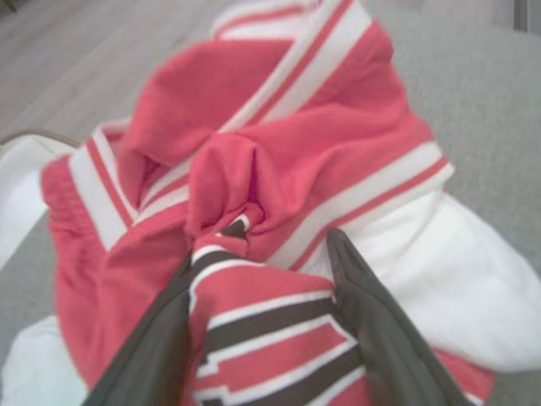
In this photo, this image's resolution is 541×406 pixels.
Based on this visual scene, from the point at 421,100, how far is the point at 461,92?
1.27 inches

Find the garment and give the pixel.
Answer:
(278, 140)

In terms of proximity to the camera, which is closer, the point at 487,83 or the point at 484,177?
the point at 484,177

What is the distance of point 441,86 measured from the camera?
0.204m

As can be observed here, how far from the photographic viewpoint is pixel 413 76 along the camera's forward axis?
21.1 cm

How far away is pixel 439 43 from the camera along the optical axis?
0.234 meters

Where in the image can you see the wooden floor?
(25, 67)

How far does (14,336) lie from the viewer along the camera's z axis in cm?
14.6

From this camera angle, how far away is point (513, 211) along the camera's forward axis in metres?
0.145

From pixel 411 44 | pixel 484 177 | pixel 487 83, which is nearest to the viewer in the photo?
pixel 484 177

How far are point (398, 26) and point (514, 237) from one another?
21.2cm

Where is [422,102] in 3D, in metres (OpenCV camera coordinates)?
(0.108, -0.071, 0.196)

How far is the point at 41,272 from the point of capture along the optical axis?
0.543 ft

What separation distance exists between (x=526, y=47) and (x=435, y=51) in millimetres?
75

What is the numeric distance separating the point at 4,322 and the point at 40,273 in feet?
0.107

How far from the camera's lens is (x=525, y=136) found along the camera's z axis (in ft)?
0.566

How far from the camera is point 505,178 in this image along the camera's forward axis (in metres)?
0.157

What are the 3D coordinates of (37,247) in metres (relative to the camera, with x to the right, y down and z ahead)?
(-0.154, 0.029, 0.177)
